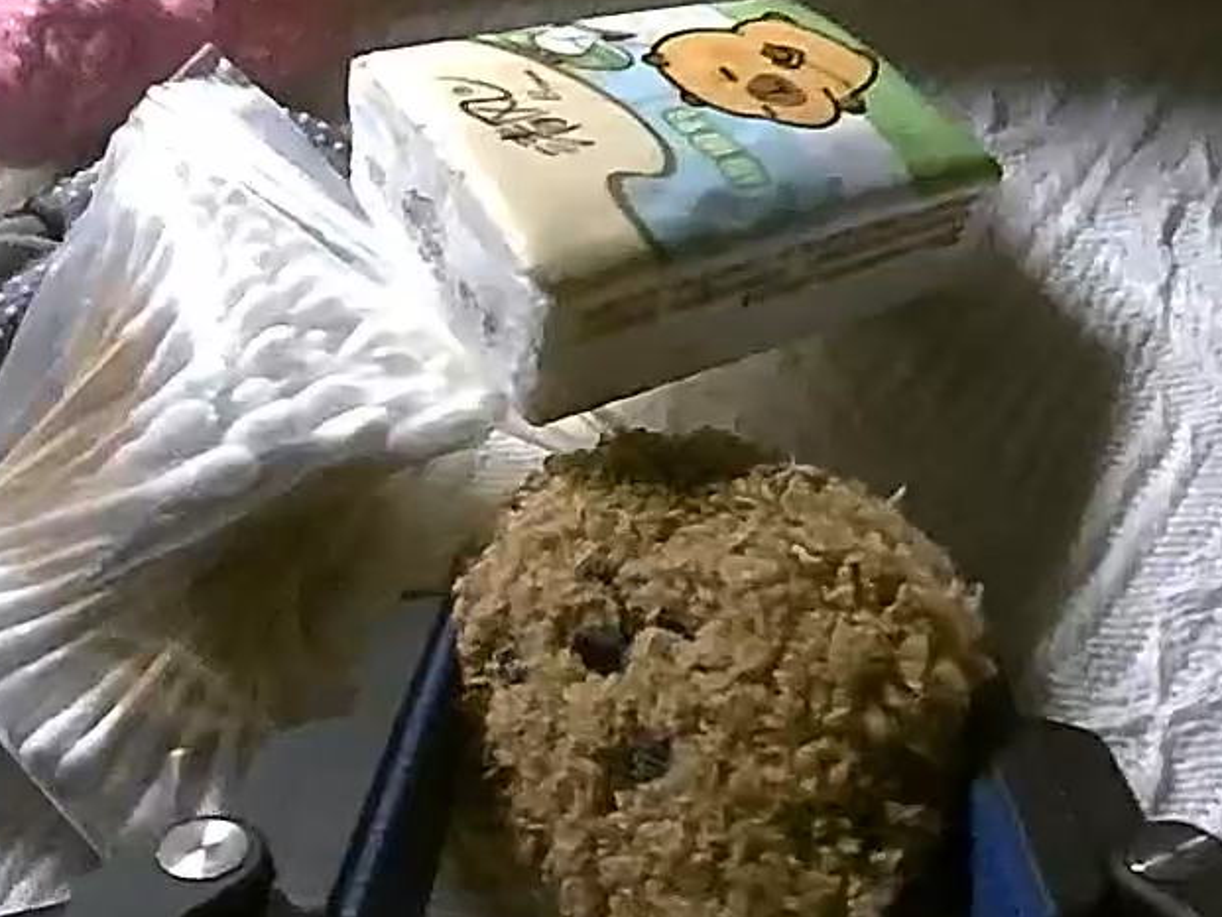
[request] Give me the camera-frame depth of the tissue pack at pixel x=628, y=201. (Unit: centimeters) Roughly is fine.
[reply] 12
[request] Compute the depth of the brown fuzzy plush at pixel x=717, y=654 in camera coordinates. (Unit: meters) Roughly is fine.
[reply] 0.10
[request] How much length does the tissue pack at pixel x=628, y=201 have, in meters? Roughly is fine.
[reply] 0.07
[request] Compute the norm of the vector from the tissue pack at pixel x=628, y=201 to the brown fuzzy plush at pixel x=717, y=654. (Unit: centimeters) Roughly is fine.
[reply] 4
